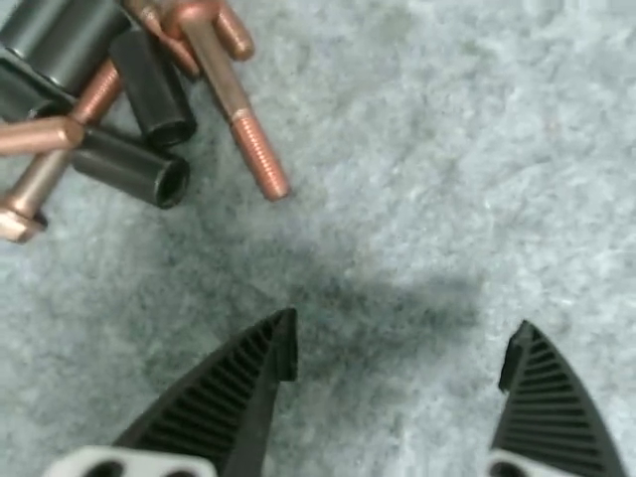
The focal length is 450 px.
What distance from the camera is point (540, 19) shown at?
150mm

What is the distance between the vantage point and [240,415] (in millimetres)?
89

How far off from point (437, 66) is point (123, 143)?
0.349ft

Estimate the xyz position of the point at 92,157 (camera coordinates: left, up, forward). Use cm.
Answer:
(7.7, 2.6, 14.6)

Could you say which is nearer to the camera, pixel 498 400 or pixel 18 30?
pixel 498 400

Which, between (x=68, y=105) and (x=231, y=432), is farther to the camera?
(x=68, y=105)

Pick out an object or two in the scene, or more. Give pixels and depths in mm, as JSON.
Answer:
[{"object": "bolt", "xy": [233, 94], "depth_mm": 145}, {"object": "sleeve", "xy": [129, 164], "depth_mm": 143}]

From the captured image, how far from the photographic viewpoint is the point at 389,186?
0.475 ft

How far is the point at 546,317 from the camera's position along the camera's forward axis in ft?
0.44

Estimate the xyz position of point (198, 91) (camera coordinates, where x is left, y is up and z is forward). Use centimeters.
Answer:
(4.6, 5.2, 15.8)

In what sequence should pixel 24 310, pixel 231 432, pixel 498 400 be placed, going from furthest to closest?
pixel 24 310, pixel 498 400, pixel 231 432

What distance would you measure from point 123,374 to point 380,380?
0.265ft

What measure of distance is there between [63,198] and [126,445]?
111mm

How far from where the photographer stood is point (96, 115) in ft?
0.52

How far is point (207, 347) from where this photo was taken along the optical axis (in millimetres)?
142

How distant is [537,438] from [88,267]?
0.457 feet

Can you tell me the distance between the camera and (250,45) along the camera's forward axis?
0.512 feet

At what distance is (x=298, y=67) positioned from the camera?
0.16 meters
